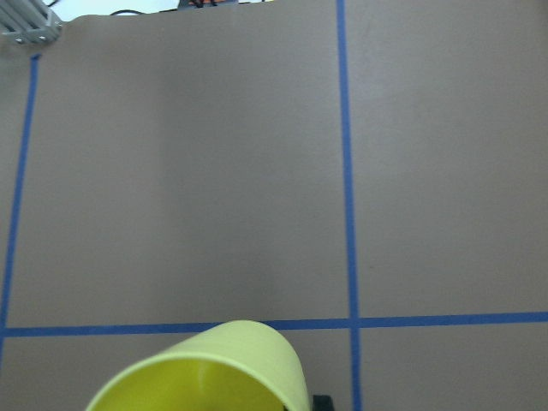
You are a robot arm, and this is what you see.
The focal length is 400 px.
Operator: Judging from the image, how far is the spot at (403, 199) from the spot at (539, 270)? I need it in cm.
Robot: About 15.2 cm apart.
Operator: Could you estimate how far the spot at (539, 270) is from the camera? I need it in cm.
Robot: About 40.2 cm.
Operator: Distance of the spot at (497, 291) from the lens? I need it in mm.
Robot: Roughly 403 mm.
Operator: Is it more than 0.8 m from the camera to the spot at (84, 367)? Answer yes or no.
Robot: no
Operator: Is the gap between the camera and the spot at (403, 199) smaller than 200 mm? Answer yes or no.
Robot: no
